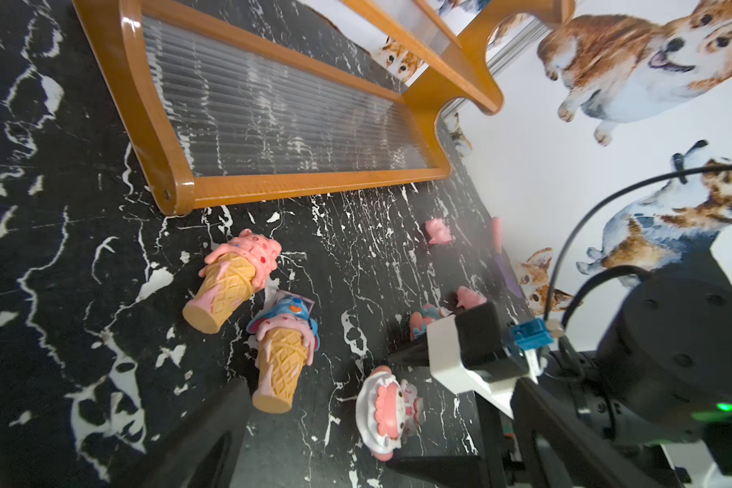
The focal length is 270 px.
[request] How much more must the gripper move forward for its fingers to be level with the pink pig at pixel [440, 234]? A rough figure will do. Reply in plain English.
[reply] The remaining forward travel before the fingers are even with the pink pig at pixel [440, 234] is 13 in.
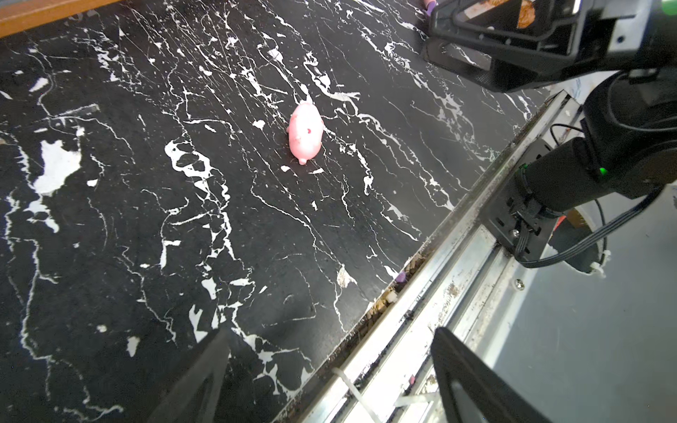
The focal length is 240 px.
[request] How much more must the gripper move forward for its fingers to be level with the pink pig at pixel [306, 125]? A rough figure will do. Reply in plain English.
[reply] The remaining forward travel before the fingers are even with the pink pig at pixel [306, 125] is 6 in.
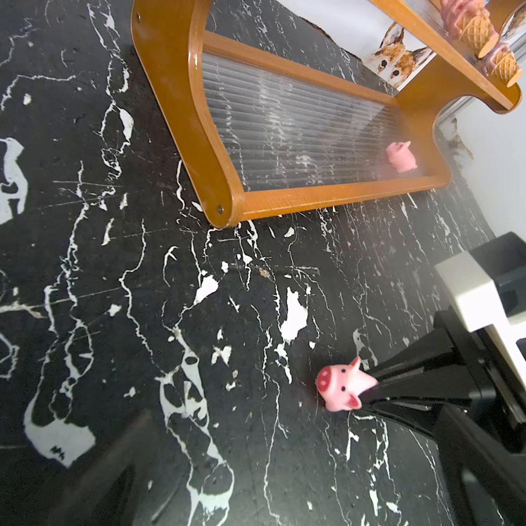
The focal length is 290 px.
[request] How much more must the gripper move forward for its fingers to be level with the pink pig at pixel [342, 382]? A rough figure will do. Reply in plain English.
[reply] The remaining forward travel before the fingers are even with the pink pig at pixel [342, 382] is 3 in.
